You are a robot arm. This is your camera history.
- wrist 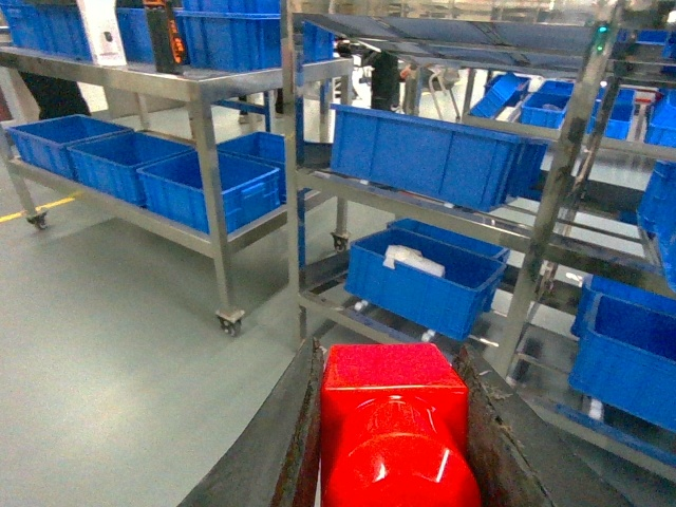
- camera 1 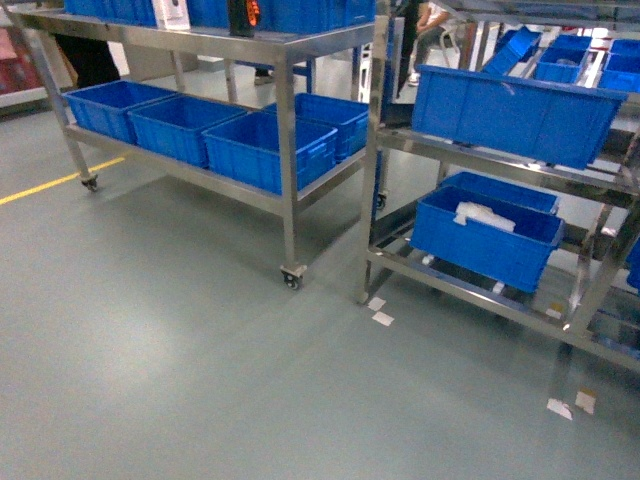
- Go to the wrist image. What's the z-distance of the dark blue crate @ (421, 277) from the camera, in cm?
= 121.3
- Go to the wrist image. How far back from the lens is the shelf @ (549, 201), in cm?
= 79.6
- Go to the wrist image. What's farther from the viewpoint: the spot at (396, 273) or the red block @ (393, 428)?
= spot at (396, 273)
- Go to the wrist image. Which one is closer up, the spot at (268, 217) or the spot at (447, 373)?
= spot at (447, 373)
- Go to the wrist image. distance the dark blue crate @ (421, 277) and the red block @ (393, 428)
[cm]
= 115.8
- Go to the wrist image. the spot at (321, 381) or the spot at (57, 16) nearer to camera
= spot at (321, 381)
